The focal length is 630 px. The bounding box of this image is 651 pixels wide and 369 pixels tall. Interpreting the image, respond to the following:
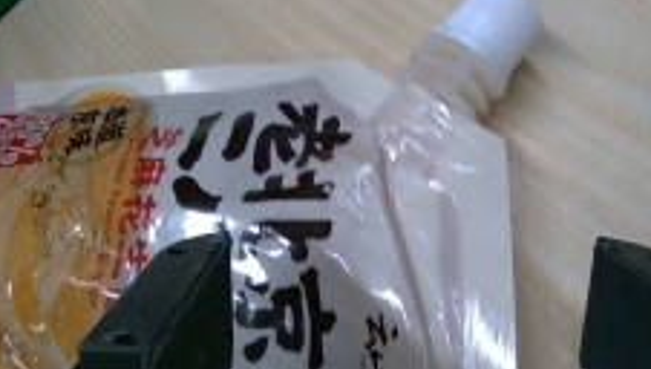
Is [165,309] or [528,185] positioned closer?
[165,309]

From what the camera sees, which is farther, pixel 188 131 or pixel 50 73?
pixel 50 73

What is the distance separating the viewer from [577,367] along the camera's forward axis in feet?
0.357

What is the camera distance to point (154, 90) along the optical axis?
16.4cm

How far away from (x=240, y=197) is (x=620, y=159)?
0.076 meters

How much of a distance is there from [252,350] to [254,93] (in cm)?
6.1

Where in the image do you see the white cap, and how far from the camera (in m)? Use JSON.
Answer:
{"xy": [488, 27], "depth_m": 0.130}

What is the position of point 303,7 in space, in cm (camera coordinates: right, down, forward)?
(-0.5, -4.6, 16.7)

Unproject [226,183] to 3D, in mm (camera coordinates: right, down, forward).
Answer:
(-20, 0, 127)

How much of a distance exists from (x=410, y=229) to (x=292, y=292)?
2.5cm

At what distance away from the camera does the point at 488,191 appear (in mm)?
118

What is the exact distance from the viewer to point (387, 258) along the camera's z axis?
4.54 inches

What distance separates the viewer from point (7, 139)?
16.2 centimetres

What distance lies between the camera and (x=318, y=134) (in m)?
0.131

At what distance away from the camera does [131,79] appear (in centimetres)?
17.1

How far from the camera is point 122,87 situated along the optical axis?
0.556ft

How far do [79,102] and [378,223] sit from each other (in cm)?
9.6
